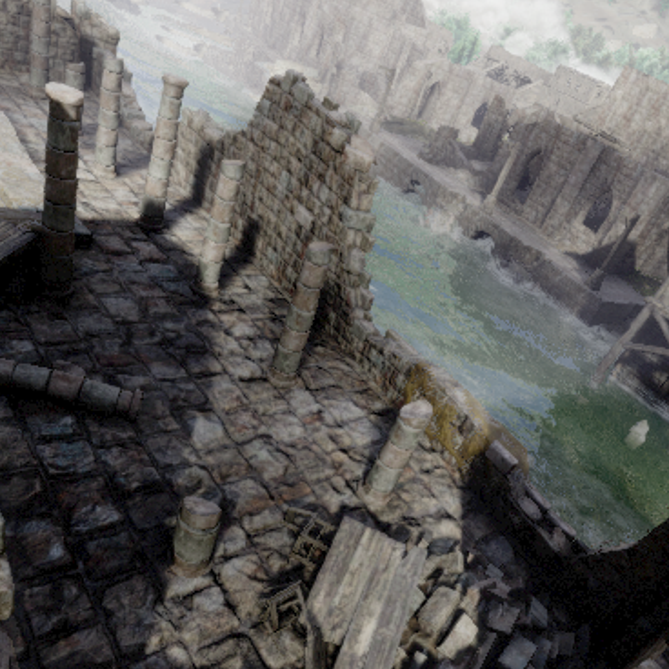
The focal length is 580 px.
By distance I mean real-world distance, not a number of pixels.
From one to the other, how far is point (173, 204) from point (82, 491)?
1258cm

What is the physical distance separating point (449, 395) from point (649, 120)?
5623cm

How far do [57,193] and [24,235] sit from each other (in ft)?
4.43

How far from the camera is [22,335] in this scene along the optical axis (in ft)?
38.4

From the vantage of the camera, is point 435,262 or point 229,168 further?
point 435,262

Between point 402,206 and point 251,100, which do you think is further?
point 251,100

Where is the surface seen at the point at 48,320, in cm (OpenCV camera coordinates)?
(-564, -17, 1232)

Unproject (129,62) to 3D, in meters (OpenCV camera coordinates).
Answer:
(-15.12, -19.98, 49.18)

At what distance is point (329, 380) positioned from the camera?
1392 cm

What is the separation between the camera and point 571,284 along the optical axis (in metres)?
34.9

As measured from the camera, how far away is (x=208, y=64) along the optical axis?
205 feet

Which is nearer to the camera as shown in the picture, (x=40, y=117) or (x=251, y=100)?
(x=40, y=117)

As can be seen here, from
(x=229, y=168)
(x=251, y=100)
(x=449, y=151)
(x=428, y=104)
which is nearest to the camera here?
(x=229, y=168)

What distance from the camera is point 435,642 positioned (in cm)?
798

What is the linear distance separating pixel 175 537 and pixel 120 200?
13.0 m

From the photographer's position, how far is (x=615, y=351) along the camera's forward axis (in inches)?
1067

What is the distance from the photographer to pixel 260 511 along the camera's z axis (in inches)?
384

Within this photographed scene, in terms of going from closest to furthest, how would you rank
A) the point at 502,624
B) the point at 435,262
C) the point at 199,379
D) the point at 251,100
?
the point at 502,624 < the point at 199,379 < the point at 435,262 < the point at 251,100

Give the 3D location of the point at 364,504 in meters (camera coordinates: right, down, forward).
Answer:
(0.58, 3.25, 10.69)

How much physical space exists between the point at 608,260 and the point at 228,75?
140 ft

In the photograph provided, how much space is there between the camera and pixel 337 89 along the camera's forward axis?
2357 inches

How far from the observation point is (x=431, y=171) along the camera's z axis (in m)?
46.6

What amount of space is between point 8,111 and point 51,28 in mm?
5803
